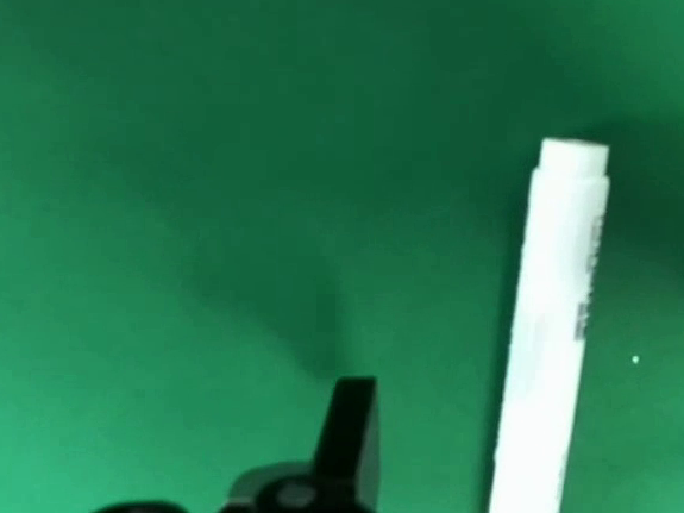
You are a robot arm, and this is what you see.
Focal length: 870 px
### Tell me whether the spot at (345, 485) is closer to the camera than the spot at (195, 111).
Yes

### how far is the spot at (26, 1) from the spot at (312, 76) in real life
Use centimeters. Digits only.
5.3

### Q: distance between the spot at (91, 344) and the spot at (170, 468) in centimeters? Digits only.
3.2

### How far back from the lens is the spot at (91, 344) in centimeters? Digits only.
18.6

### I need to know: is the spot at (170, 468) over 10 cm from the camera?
Yes

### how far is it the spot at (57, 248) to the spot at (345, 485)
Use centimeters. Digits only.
8.8

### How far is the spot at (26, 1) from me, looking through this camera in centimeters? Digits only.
17.1

